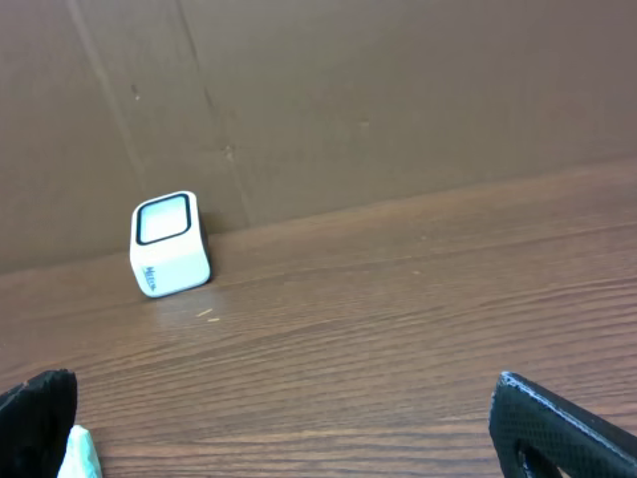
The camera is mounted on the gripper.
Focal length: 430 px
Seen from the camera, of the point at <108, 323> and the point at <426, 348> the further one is the point at <108, 323>.
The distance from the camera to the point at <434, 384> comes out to 32 centimetres.
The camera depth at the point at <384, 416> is 31 centimetres.
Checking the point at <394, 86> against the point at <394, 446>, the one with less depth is the point at <394, 446>.
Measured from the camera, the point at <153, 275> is 50 centimetres away.
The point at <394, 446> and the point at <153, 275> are 34 centimetres apart.
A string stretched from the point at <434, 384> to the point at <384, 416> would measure 5 centimetres.
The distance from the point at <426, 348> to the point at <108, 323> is 36 centimetres.
